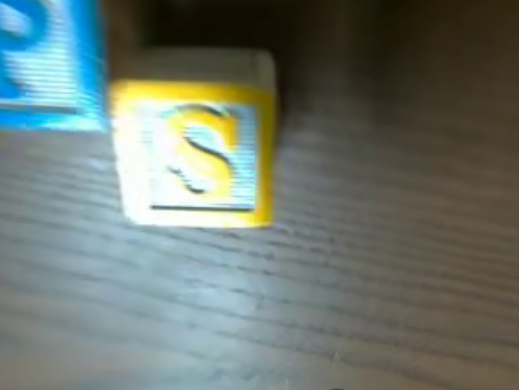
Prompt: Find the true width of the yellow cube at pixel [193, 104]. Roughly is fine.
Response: Probably around 30mm.

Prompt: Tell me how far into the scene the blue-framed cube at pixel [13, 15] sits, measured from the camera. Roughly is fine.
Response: Approximately 87mm.

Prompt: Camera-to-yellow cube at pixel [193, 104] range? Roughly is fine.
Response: The yellow cube at pixel [193, 104] sits about 95mm away.

